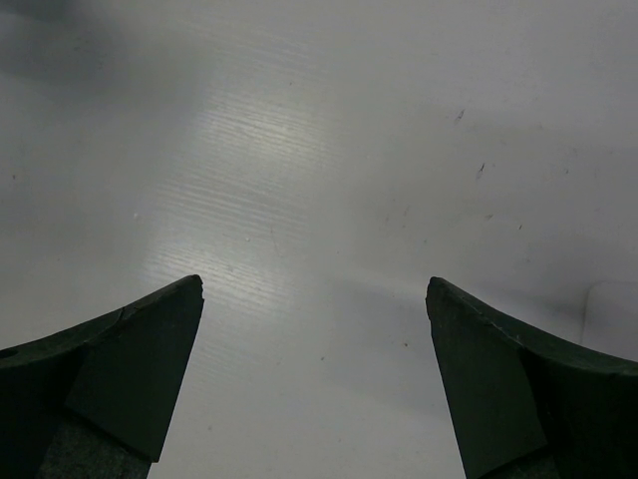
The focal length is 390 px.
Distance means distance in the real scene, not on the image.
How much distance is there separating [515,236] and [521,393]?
18.8 cm

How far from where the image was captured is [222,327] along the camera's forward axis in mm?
283

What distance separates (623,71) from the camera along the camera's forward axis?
0.224m

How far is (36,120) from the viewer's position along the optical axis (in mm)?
292

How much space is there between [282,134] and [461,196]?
0.403 ft

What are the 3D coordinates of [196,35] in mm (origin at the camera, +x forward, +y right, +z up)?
(265, -89, 138)

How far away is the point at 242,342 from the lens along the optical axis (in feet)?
0.923

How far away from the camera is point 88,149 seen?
0.287m

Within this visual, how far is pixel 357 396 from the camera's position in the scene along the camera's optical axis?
27.1cm

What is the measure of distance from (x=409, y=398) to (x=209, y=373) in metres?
0.145

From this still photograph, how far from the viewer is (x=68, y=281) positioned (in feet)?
0.988

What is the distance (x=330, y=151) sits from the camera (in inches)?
10.12

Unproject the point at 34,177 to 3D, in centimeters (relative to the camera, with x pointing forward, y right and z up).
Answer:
(29.7, -22.5, 4.6)

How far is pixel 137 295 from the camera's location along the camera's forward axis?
0.958ft

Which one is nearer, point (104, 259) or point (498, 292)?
point (498, 292)

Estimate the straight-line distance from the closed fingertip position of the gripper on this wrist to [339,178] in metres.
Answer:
0.124

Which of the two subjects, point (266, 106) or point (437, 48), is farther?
point (266, 106)

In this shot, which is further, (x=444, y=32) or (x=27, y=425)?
(x=444, y=32)

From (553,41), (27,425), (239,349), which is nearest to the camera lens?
(27,425)

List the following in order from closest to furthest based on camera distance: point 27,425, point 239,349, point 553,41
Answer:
point 27,425, point 553,41, point 239,349

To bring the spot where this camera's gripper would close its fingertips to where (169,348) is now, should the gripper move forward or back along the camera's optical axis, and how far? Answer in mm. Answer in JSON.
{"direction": "back", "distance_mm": 28}

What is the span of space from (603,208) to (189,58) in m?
0.283

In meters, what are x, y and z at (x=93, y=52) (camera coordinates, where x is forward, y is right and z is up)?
(0.279, -0.168, 0.133)

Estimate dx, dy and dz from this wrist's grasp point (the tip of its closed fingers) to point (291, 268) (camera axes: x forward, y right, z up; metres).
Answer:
(0.120, -0.019, -0.003)

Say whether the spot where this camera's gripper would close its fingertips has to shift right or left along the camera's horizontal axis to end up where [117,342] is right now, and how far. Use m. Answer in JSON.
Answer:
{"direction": "left", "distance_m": 0.044}

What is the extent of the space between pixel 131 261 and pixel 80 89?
13.1cm

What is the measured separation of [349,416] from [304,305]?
0.084 meters
